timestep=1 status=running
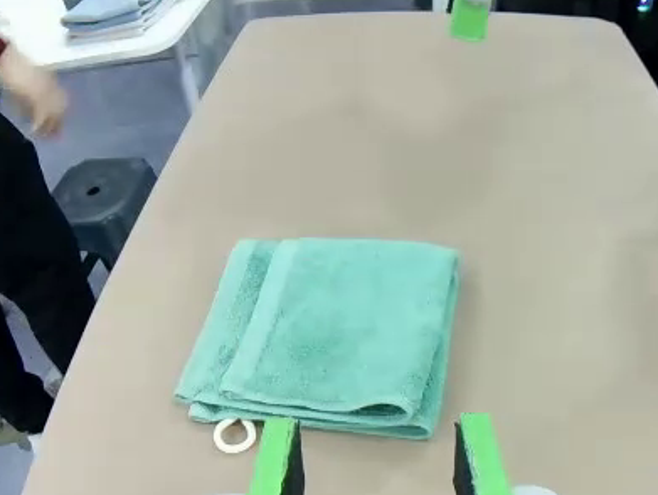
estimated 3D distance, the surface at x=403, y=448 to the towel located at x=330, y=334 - 11.3 cm
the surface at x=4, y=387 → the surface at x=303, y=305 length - 95.8 cm
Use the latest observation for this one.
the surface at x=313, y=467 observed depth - 39.3 cm
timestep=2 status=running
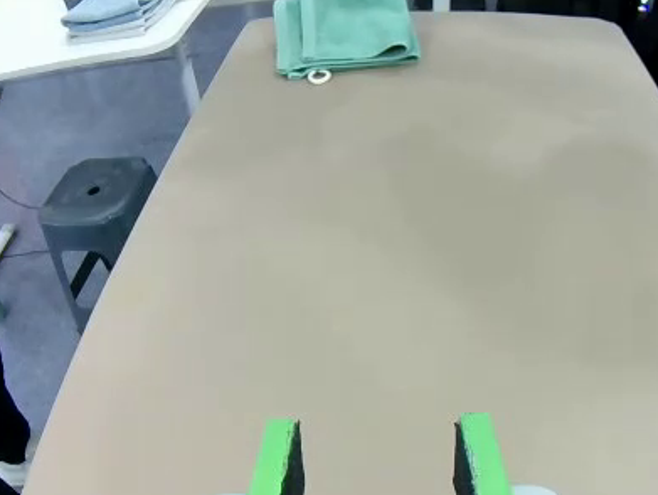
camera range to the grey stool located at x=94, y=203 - 141.7 cm
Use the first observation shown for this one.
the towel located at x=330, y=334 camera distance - 47.2 cm
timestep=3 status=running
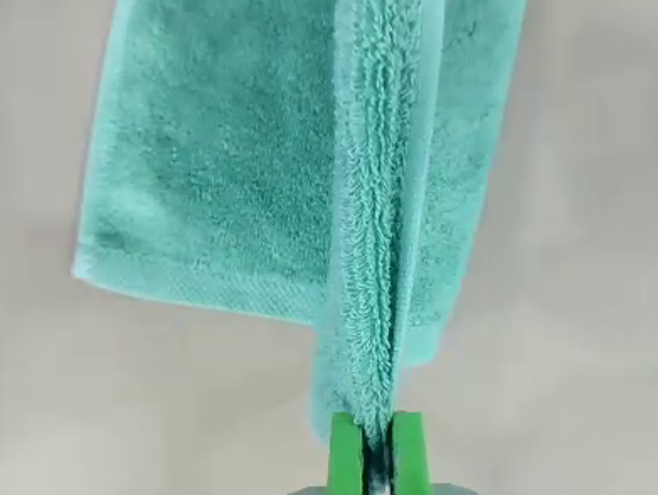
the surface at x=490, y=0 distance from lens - 23.5 cm
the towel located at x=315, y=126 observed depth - 24.2 cm
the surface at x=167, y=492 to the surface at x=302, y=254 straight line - 13.9 cm
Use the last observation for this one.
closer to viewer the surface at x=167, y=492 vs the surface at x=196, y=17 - The surface at x=196, y=17
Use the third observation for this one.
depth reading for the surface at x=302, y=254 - 25.7 cm
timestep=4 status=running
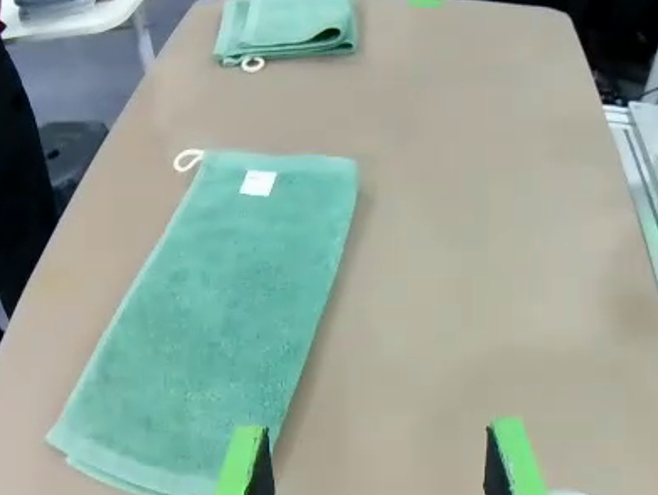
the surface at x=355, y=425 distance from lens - 44.1 cm
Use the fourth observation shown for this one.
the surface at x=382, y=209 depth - 59.0 cm
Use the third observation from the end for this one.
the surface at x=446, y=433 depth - 40.0 cm
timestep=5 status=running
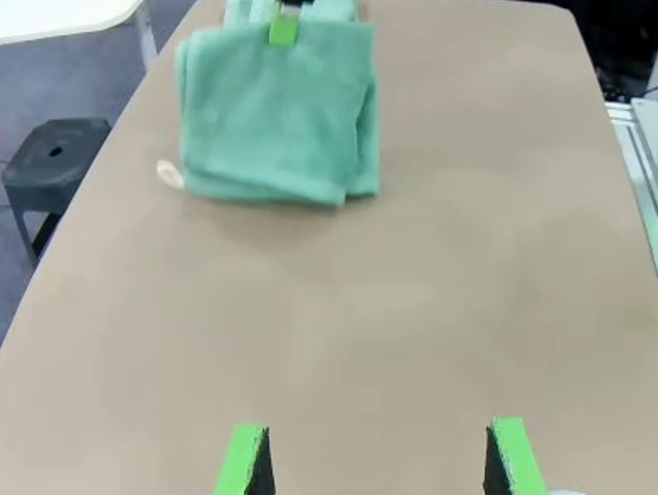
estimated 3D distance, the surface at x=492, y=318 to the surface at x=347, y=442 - 16.2 cm
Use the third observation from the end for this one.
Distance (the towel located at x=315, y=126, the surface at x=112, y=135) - 8.2 cm
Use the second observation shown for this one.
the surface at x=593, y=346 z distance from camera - 43.8 cm
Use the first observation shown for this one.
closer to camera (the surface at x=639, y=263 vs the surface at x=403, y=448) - The surface at x=403, y=448
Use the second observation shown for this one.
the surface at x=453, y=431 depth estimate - 40.0 cm
